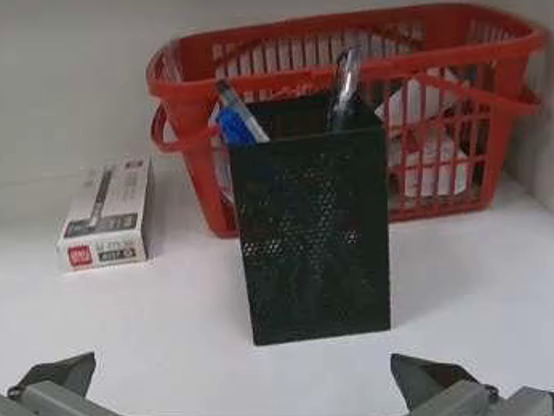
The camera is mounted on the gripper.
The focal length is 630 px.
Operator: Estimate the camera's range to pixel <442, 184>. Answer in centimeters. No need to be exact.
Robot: 41 centimeters
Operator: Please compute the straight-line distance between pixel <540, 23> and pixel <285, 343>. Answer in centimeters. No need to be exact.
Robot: 26 centimeters
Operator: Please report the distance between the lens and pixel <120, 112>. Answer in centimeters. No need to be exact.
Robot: 54 centimeters
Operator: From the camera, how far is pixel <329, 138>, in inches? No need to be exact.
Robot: 11 inches
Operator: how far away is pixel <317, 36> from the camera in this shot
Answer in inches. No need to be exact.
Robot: 20 inches
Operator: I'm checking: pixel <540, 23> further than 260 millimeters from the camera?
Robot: yes
